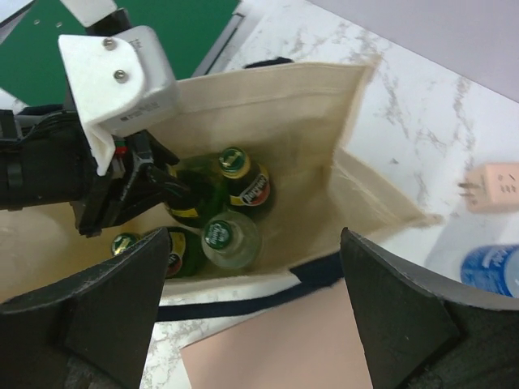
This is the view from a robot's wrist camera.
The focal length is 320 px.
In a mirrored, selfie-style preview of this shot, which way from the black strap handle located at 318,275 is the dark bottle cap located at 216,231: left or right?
right
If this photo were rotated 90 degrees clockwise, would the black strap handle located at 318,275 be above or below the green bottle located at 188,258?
below
